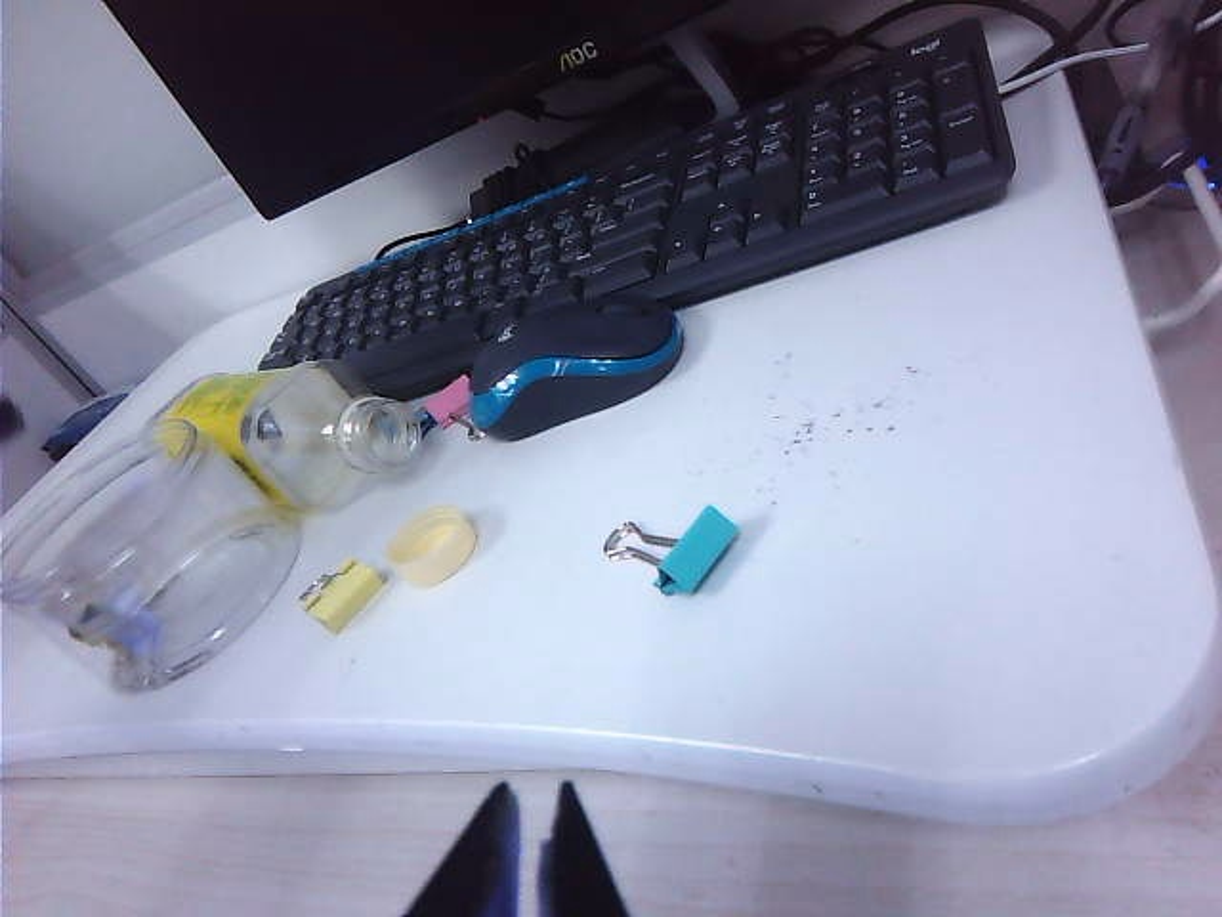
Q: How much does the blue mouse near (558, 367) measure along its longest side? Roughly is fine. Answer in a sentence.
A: It measures roughly 90 mm.
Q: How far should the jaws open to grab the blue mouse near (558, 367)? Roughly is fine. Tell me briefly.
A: 45 mm wide.
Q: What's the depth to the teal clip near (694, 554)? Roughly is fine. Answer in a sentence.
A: That's 246 mm.
